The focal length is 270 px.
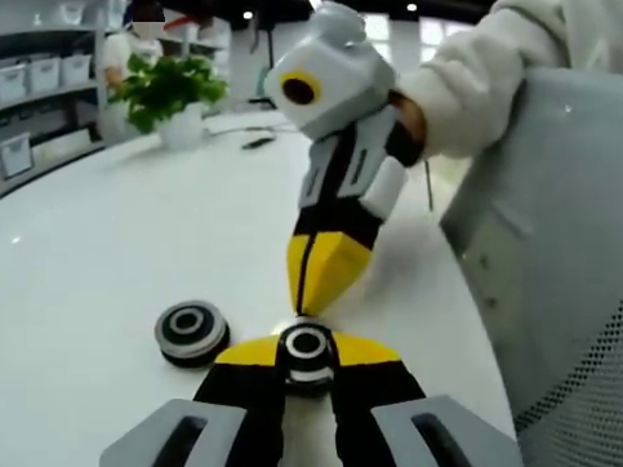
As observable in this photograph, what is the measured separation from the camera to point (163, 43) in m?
2.359

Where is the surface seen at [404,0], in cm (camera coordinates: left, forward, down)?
(-164.5, 322.3, -391.0)

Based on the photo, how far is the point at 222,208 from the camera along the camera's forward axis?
0.317 meters

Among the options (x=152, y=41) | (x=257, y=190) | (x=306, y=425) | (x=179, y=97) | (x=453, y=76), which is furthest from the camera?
(x=152, y=41)

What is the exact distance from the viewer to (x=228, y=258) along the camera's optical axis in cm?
22.5

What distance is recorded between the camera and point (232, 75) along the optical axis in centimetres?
424.6

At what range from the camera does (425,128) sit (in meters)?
0.196

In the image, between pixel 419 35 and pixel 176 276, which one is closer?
pixel 176 276

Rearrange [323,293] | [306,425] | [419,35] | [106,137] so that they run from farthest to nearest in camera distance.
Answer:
[419,35]
[106,137]
[323,293]
[306,425]

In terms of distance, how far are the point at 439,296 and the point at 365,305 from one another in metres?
0.055

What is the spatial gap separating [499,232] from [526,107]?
126 millimetres

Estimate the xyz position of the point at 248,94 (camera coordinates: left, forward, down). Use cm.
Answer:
(112.4, 435.3, -245.5)

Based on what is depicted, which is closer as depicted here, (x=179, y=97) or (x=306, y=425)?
(x=306, y=425)

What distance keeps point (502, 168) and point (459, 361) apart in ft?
0.620

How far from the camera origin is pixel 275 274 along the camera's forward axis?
0.207 meters

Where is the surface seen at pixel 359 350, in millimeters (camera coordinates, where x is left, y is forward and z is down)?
(-18, 98, 45)

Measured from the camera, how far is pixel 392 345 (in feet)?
0.478

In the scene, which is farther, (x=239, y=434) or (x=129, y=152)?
(x=129, y=152)

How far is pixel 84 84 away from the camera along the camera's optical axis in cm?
136.6

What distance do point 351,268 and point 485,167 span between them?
0.646 ft

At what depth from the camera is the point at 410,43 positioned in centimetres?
391.2

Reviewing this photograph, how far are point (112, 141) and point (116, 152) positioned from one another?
1.468 metres

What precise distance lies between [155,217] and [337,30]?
289 millimetres
